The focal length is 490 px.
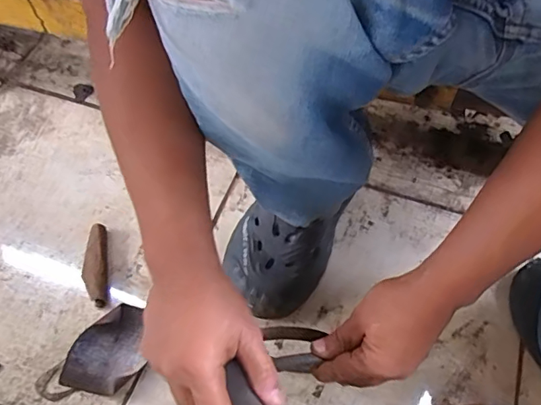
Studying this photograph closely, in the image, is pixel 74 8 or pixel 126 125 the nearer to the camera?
pixel 126 125

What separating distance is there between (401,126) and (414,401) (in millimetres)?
380

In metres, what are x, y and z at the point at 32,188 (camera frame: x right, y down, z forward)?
(-0.318, -0.019, 0.684)

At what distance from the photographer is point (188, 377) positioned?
1.131 feet

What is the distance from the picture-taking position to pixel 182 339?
34.9cm

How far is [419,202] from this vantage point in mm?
659

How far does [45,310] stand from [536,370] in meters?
0.57

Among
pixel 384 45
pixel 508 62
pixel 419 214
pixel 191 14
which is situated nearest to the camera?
pixel 191 14

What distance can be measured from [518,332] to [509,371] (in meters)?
0.05

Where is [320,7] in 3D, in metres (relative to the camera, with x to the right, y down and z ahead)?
(0.023, -0.088, 0.221)

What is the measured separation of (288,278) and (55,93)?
481 millimetres

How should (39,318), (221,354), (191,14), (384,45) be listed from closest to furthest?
(191,14), (384,45), (221,354), (39,318)

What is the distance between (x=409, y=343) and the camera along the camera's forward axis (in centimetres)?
37.1

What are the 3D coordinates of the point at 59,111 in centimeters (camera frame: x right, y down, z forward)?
(-31.4, -13.6, 75.7)

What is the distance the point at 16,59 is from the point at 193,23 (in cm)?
70.8

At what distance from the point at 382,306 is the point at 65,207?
1.509 ft

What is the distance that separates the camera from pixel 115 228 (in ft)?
2.13

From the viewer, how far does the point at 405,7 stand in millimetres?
249

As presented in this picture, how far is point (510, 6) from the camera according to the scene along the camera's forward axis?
35.1cm

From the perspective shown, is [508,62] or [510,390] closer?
[508,62]

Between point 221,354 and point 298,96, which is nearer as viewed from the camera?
point 298,96

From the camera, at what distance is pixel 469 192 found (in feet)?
2.17

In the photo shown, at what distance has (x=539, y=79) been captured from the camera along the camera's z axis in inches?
14.75
